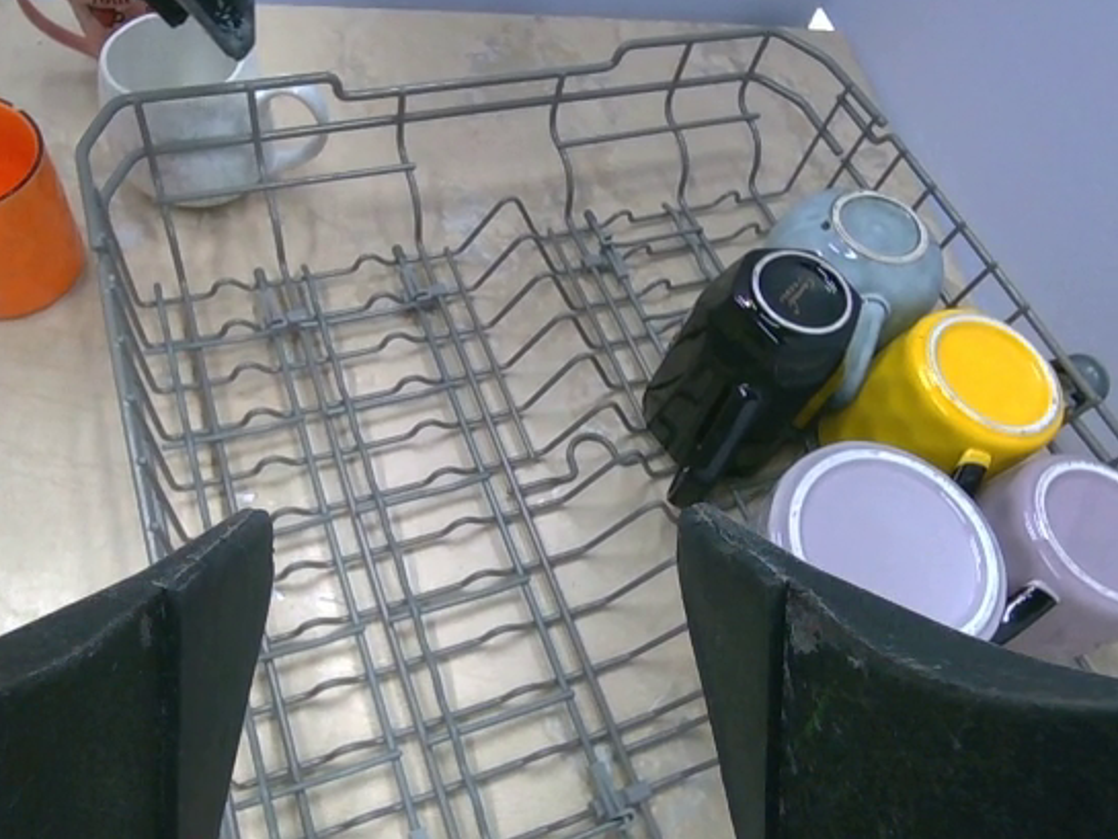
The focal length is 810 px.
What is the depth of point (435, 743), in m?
0.358
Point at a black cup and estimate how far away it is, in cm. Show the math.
Location: (745, 372)
Endpoints: (673, 500), (817, 256)
Apparent size = √((817 − 673)² + (500 − 256)²) = 283 px
Actual size ≈ 13.2 cm
Depth = focal length × actual size ÷ apparent size = 810 × 13.2 ÷ 283 = 37.8 cm
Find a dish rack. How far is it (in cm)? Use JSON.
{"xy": [394, 351], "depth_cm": 46.2}
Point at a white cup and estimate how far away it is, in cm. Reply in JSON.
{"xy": [148, 56], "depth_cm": 46.3}
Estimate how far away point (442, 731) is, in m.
0.367
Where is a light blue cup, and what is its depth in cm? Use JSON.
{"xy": [864, 234], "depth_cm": 42.2}
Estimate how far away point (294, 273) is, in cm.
48.3
